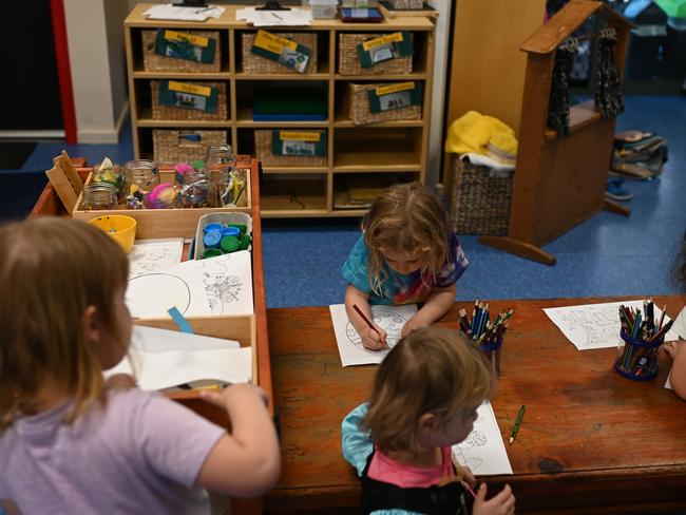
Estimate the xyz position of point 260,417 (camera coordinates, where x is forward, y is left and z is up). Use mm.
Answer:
(1113, 119, -230)

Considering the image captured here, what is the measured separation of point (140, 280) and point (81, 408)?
0.91m

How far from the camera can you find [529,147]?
3.55 metres

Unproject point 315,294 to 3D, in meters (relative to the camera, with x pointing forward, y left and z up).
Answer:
(3.41, 0.12, -0.17)

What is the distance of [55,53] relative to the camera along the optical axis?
495 cm

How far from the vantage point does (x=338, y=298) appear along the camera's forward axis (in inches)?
133

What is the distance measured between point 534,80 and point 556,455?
226 centimetres

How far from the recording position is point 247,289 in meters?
1.83

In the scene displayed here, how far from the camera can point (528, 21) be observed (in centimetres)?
395

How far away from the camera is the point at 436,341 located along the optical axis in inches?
48.6

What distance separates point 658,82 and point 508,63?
306cm

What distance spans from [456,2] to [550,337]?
2.44 meters

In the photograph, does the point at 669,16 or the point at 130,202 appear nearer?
the point at 130,202

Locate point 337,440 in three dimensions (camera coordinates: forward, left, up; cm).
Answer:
(154, 1, -36)

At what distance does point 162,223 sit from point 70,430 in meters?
1.21

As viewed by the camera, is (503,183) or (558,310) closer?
(558,310)

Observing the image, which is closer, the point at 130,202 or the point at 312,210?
the point at 130,202

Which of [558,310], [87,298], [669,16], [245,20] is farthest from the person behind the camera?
[669,16]

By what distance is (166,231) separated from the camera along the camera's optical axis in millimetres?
2176

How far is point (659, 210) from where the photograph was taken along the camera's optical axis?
4383 millimetres

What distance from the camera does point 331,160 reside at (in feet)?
12.8

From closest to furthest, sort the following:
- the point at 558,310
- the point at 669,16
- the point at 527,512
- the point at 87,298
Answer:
the point at 87,298, the point at 527,512, the point at 558,310, the point at 669,16

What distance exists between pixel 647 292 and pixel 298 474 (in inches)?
96.8
